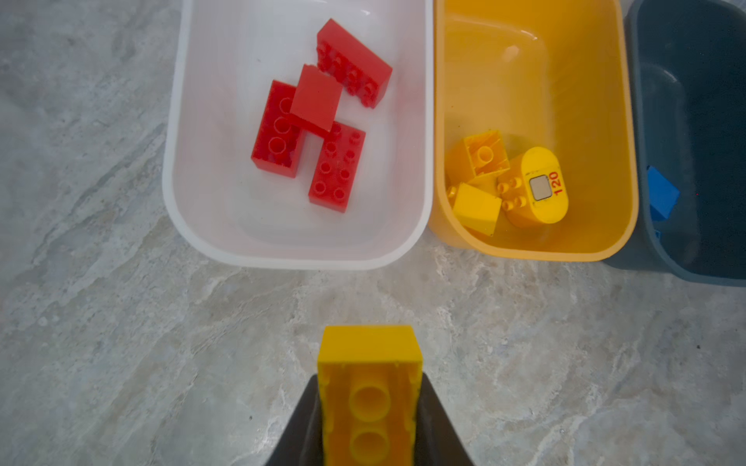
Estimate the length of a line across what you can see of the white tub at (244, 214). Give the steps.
Real size ≈ 16.3 cm
Opposite edges: (168, 134), (432, 134)
Size in pixels = 432 - 168 = 264 px
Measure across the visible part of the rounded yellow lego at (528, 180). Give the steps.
Real size ≈ 5.8 cm
Opposite edges: (521, 154), (542, 224)
Size in pixels = √((542 - 521)² + (224 - 154)²) = 73 px
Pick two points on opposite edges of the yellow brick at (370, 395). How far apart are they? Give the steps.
Real size ≈ 2.8 cm
Opposite edges: (319, 395), (418, 395)
Size in pixels = 418 - 319 = 99 px
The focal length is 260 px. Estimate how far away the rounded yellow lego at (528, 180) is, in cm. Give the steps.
Depth = focal length · real size / size in pixels = 260 · 5.8 / 73 = 20.7 cm
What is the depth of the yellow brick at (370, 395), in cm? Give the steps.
Depth = focal length · real size / size in pixels = 260 · 2.8 / 99 = 7.4 cm
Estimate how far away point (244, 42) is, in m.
0.229
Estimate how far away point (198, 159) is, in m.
0.175
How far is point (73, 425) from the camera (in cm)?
18.4
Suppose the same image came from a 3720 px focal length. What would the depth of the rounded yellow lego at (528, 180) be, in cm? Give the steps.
Depth = focal length · real size / size in pixels = 3720 · 5.8 / 73 = 295.6 cm
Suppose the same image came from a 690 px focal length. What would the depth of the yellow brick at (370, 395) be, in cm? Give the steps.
Depth = focal length · real size / size in pixels = 690 · 2.8 / 99 = 19.5 cm
